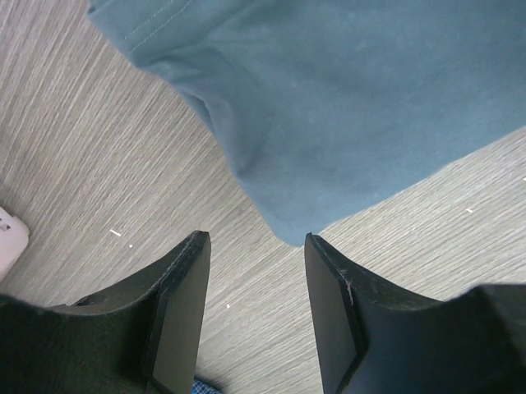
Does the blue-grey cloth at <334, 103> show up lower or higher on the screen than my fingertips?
higher
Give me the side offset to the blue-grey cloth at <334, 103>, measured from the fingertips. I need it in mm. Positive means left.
-46
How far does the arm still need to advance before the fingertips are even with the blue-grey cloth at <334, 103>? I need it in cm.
8.3
